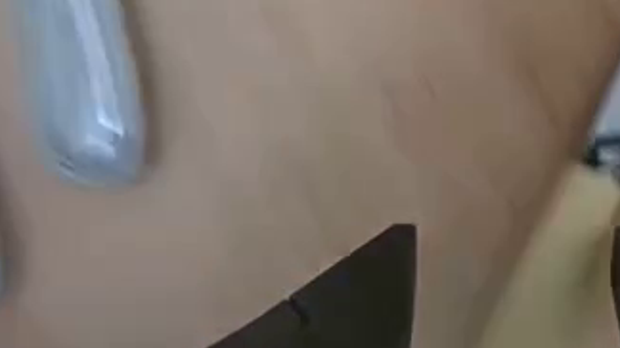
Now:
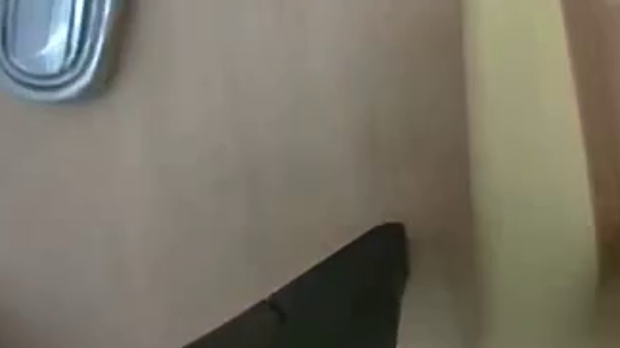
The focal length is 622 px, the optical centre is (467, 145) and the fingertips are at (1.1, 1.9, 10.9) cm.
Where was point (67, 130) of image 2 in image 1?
[133, 201]
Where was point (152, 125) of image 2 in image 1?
[202, 171]
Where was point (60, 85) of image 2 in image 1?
[117, 168]
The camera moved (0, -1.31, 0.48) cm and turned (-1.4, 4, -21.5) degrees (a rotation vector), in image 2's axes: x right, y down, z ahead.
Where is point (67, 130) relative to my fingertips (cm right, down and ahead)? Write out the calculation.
Match in image 1: (133, 201)
Lens distortion: small
Corrected for the turn = (133, 201) rotated by (1.4, -4, 21.5) degrees = (81, 48)
Shift in y = 48 - 130 = -82 px
Pixels from centre = 48 - 145 = -97 px
Depth = (focal length * move down - pixels from centre * move ahead) / shift = (622 * (-1.31) - (-97) * 0.48) / (-82) = (-814.82 - (-46.56)) / (-82) = -768.26 / (-82) = 9.4 cm
Right of the camera = (x - centre x) * depth / focal length = (67 - 467) * 9.4 / 622 = -6.0 cm
Down from the camera = (y - centre y) * depth / focal length = (130 - 145) * 9.4 / 622 = -0.2 cm
From the fingertips = (right, down, depth) - fingertips = (-6.0, -0.2, 9.4) - (1.1, 1.9, 10.9) = (-7.1, -2.1, -1.5) cm
If I closed now, would that point be between the fingertips? no
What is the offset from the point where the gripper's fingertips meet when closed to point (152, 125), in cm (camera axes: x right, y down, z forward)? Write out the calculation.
Match in image 1: (202, 171)
Lens distortion: small
Corrected for the turn = (202, 171) rotated by (1.4, -4, 21.5) degrees = (162, 46)
Shift in y = 46 - 125 = -79 px
Pixels from centre = 46 - 145 = -99 px
Depth = (focal length * move down - pixels from centre * move ahead) / shift = (622 * (-1.31) - (-99) * 0.48) / (-79) = (-814.82 - (-47.52)) / (-79) = -767.3 / (-79) = 9.7 cm
Right of the camera = (x - centre x) * depth / focal length = (152 - 467) * 9.7 / 622 = -4.9 cm
Down from the camera = (y - centre y) * depth / focal length = (125 - 145) * 9.7 / 622 = -0.3 cm
From the fingertips = (right, down, depth) - fingertips = (-4.9, -0.3, 9.7) - (1.1, 1.9, 10.9) = (-6.0, -2.2, -1.2) cm
If I closed now, would that point be between the fingertips? no
